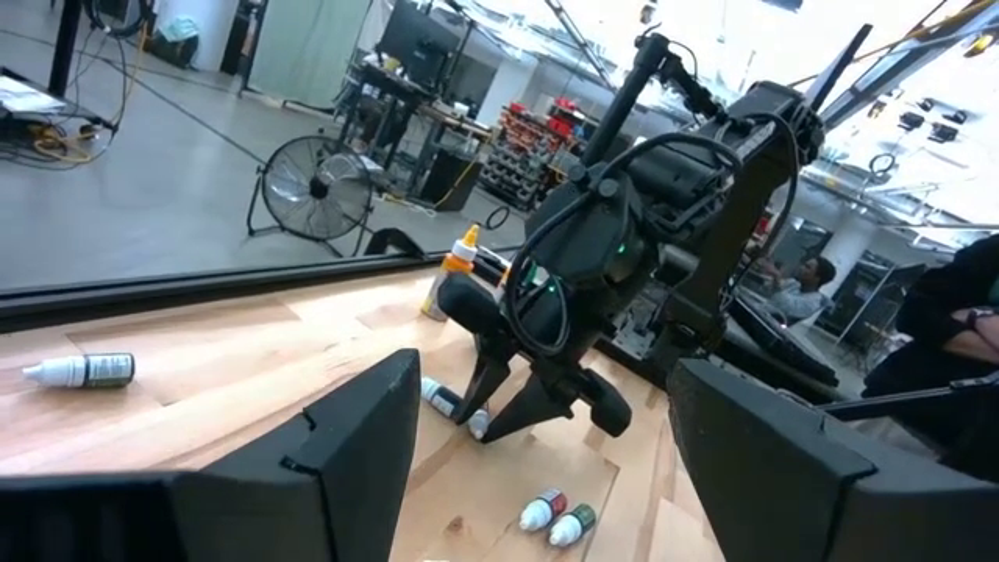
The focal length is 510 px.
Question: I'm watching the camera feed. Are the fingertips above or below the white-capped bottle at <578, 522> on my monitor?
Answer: Above

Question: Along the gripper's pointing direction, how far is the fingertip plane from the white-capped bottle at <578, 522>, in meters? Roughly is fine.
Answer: 0.19 m

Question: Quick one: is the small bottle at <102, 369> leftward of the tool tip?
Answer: Yes

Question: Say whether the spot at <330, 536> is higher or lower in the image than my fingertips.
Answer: Lower

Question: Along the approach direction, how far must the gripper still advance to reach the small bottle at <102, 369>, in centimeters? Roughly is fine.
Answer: 17 cm

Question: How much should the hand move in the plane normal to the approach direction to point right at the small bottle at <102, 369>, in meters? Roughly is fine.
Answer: Left: 0.25 m / down: 0.09 m

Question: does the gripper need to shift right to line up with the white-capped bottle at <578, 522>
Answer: Yes

